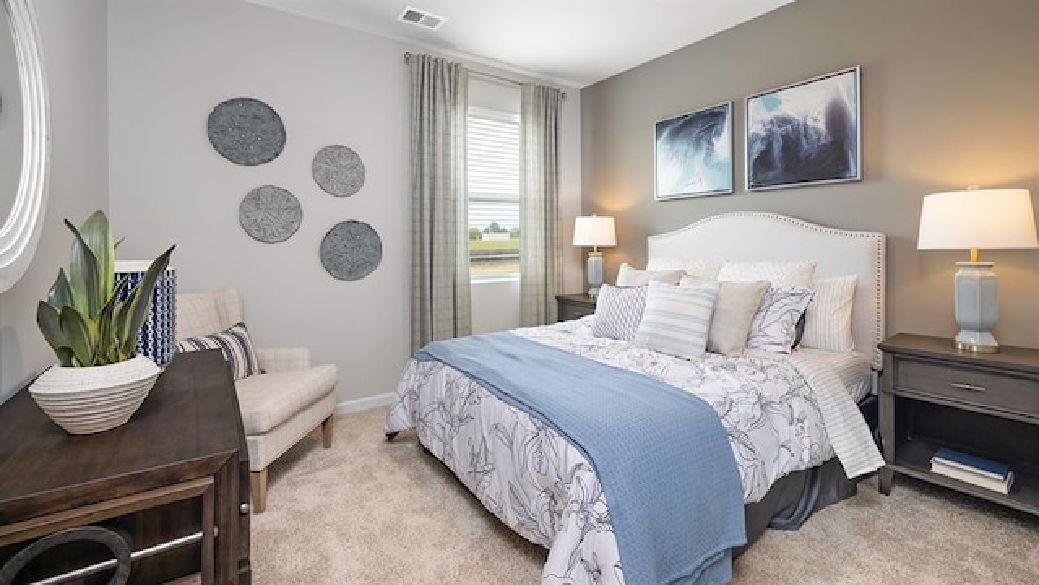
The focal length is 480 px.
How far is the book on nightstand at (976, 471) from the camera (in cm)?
212.1
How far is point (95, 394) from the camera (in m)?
0.961
